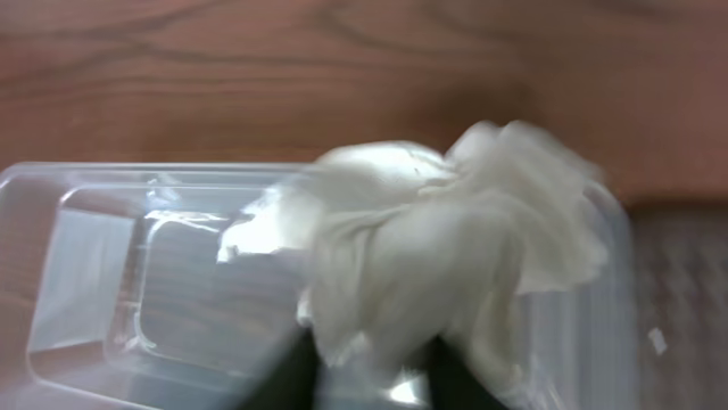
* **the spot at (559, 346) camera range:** 20.8 cm.
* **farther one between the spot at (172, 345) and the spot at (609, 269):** The spot at (172, 345).
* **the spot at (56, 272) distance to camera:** 23.4 cm.
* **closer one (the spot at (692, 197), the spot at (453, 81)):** The spot at (692, 197).
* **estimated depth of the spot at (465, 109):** 25.6 cm.
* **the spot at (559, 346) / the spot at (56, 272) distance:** 31.1 cm.
